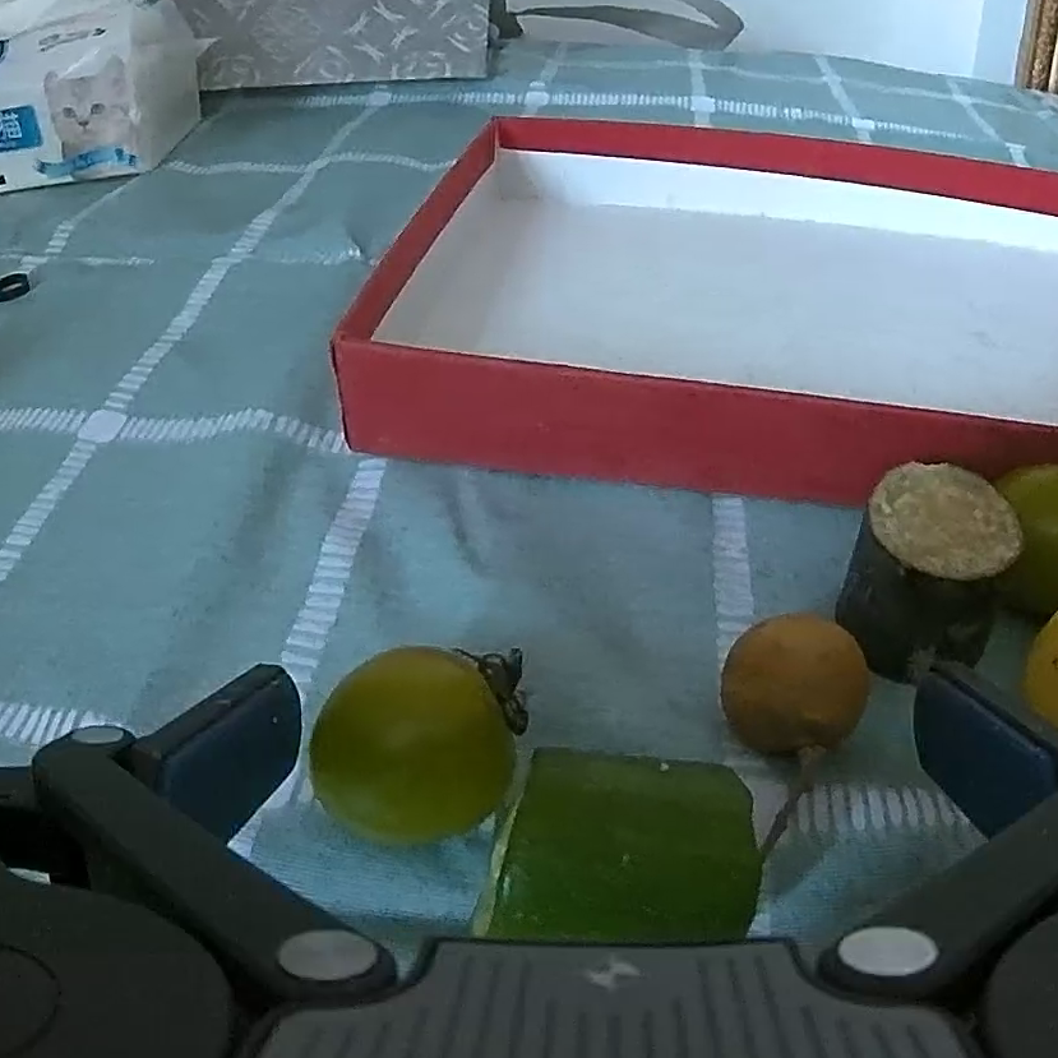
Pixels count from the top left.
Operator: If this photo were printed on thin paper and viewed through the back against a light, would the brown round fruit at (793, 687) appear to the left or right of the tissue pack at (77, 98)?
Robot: Left
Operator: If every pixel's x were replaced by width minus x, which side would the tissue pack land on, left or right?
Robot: Right
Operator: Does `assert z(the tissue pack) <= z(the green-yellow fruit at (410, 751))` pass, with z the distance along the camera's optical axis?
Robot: No
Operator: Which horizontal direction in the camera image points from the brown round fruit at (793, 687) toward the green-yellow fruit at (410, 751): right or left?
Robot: Left
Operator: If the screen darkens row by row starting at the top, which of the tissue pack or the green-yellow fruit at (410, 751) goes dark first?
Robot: The tissue pack
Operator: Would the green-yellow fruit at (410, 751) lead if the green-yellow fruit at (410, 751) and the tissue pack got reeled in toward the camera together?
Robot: Yes
